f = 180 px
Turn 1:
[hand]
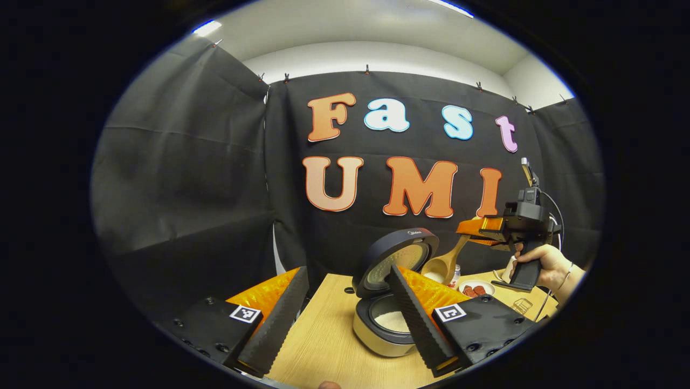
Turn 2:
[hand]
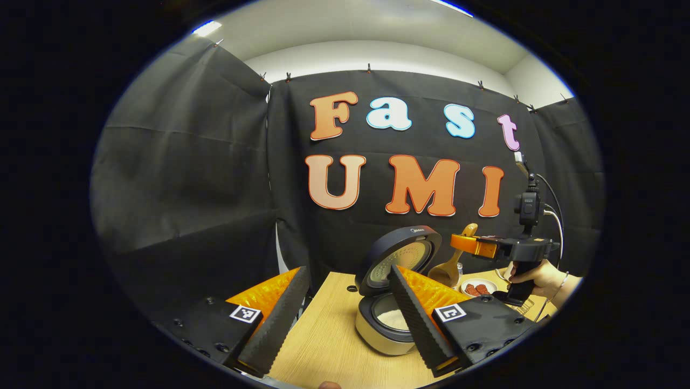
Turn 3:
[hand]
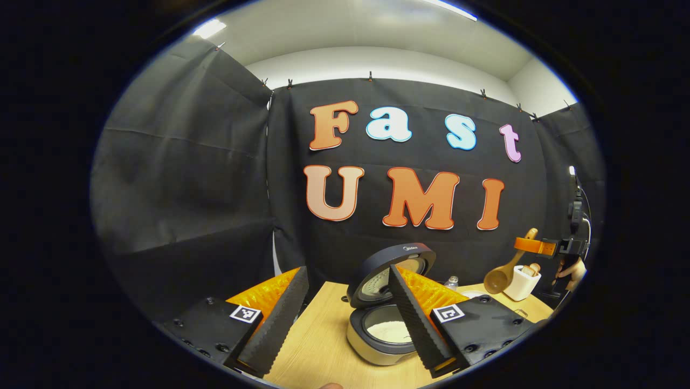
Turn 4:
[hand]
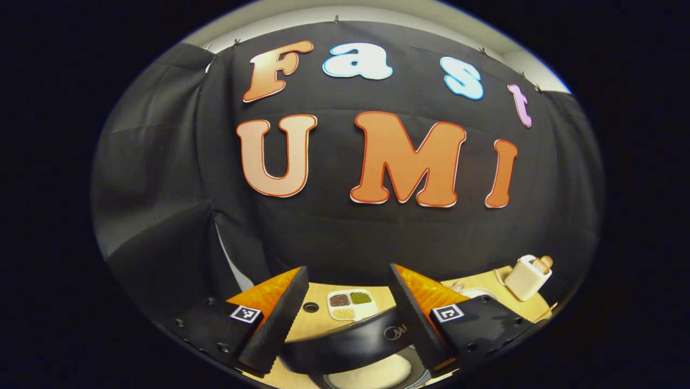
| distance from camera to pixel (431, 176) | 46.5 cm |
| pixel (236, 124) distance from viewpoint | 48.5 cm |
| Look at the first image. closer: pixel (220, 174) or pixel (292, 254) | pixel (220, 174) |
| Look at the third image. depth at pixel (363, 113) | 78.9 cm |
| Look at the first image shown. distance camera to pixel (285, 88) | 84.6 cm |
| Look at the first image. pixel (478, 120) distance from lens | 64.7 cm |
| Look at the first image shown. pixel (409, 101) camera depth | 72.4 cm |
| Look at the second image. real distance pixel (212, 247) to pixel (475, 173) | 122.3 cm |
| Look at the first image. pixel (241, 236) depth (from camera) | 66.5 cm |
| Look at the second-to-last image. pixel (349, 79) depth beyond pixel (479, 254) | 14.1 cm |
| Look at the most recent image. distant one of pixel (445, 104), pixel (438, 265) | pixel (438, 265) |
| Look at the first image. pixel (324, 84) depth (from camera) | 80.2 cm |
